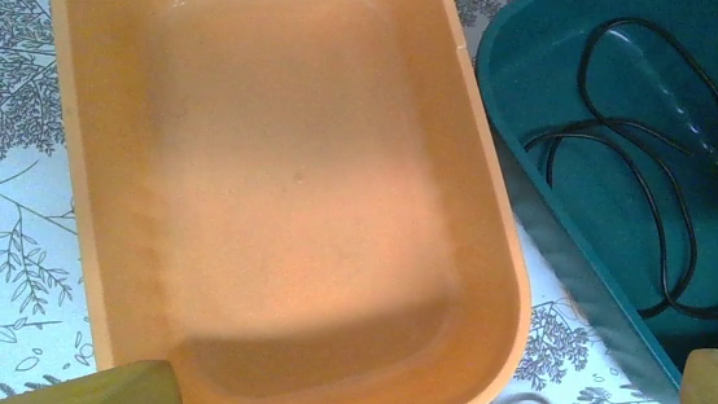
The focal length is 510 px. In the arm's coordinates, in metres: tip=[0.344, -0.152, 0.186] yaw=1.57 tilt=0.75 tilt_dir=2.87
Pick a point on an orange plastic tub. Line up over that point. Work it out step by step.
Orange plastic tub: pixel (285, 184)
Spot straight below the gripper: (344, 353)
Gap right in the picture ≈ -0.033 m
Gap up in the picture ≈ 0.084 m
Picture right, in the arm's axes = (cos(yaw), sin(yaw)) = (cos(1.57), sin(1.57)) = (0.001, 1.000)
Picture up, in the arm's axes = (-sin(yaw), cos(yaw)) = (-1.000, 0.001)
Move = gap right × picture right + gap up × picture up = -0.033 × (0.001, 1.000) + 0.084 × (-1.000, 0.001) = (-0.084, -0.033) m
New position = tip + move = (0.344, -0.152) + (-0.084, -0.033) = (0.260, -0.185) m
Length of the move = √((-0.084)² + (-0.033)²) = 0.090 m
Lined up to begin with (within 0.02 m)? 0.090 ≥ 0.02, so no
